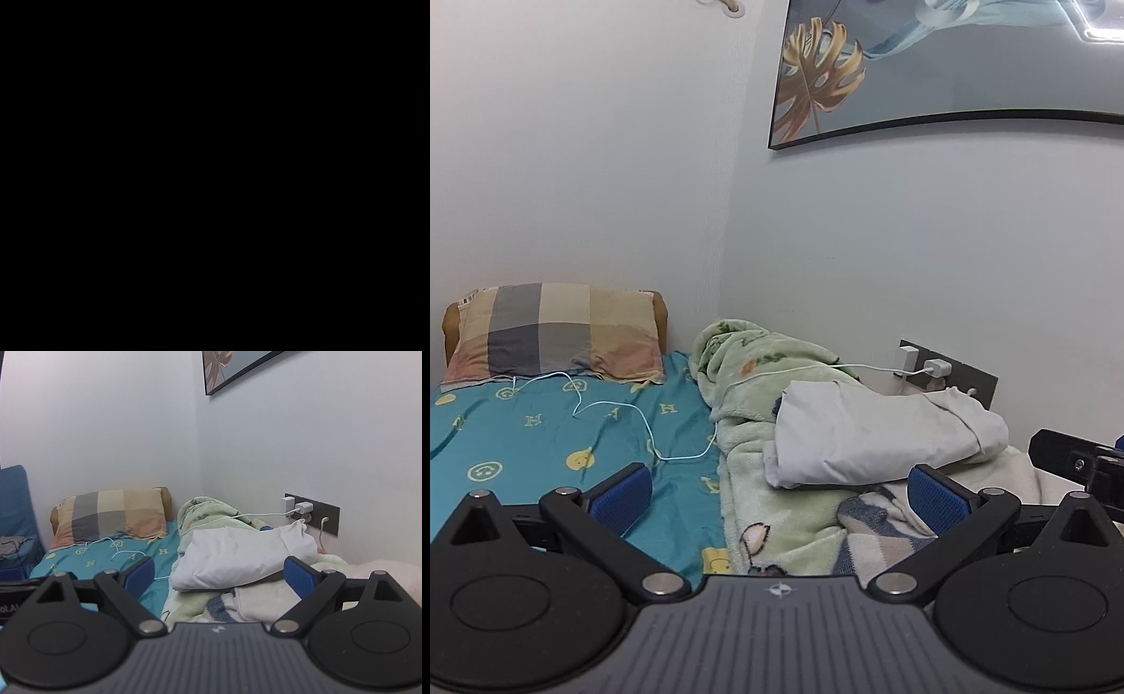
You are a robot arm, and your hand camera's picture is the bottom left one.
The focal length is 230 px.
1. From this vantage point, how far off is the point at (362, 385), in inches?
16.2 in
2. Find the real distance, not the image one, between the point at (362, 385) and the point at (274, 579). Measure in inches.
20.4 in
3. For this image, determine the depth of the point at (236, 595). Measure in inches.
16.1 in
